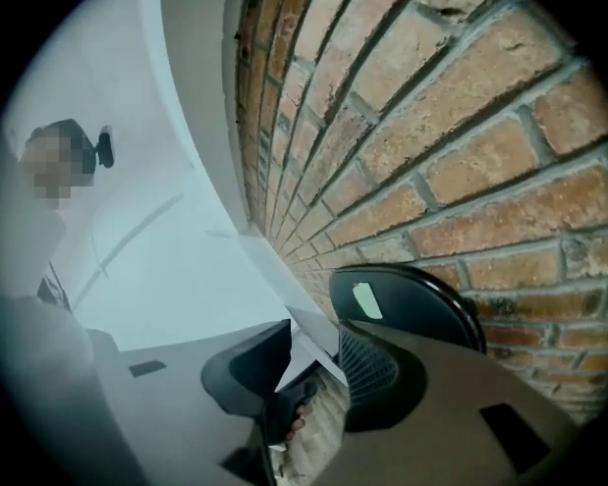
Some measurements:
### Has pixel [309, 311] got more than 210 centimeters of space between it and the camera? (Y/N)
N

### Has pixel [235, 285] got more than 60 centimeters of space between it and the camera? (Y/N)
Y

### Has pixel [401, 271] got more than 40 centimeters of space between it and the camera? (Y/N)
N

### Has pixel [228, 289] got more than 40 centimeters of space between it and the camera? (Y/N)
Y

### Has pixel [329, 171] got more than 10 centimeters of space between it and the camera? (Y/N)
Y

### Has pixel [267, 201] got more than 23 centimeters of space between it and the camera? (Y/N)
Y

